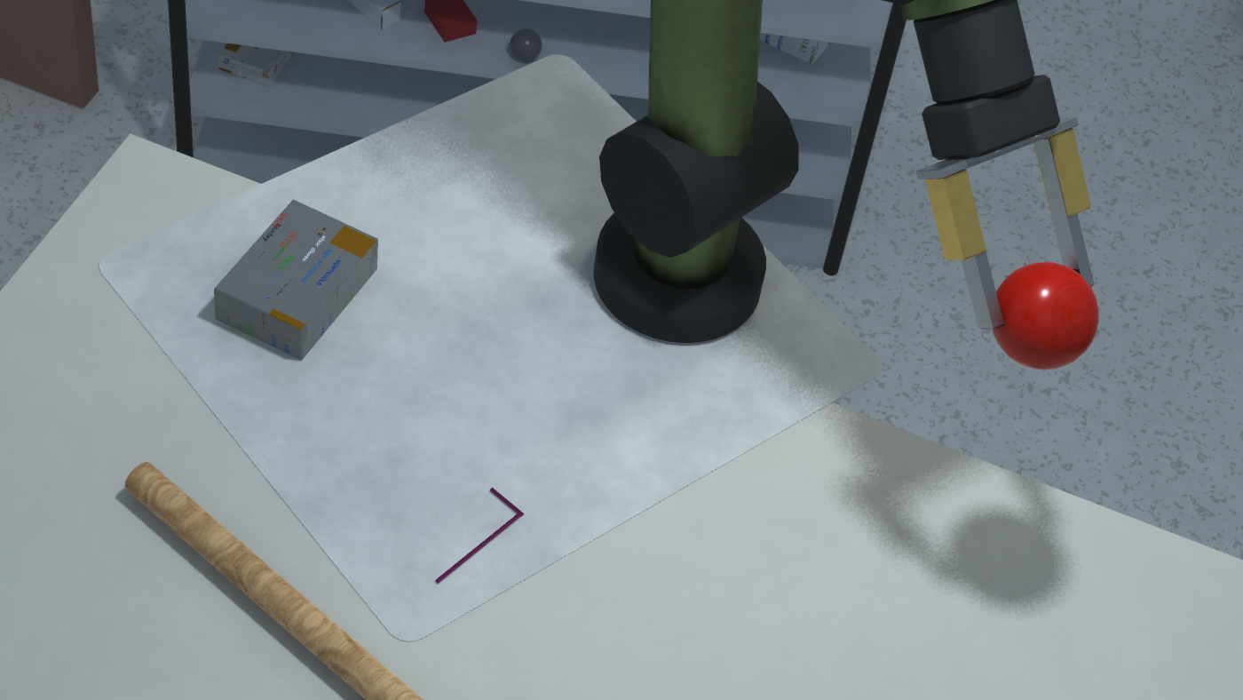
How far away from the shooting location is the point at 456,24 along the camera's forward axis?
276.1 cm

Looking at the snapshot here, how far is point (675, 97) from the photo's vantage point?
159.1 centimetres

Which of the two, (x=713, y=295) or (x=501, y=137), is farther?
(x=501, y=137)

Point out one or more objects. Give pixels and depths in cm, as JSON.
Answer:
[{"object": "box", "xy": [296, 279], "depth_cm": 168.6}]

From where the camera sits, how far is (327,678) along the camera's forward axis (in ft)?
4.961

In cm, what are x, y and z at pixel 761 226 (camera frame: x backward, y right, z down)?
(-299.0, 18.6, -16.3)

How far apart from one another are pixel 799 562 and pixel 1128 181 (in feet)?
5.492

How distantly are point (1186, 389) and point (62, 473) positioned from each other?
1724 mm

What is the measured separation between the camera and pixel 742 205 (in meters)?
1.651

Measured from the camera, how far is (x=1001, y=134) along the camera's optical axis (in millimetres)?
1420

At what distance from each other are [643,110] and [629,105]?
20 millimetres

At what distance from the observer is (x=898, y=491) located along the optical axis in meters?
1.666

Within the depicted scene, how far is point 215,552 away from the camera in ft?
5.056

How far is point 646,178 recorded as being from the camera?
1.636 m

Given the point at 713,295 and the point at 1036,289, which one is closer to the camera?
the point at 1036,289

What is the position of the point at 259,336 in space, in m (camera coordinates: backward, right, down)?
(-1.687, -0.271, -0.010)

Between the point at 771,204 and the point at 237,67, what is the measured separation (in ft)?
2.380

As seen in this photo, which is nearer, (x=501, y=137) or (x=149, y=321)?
(x=149, y=321)
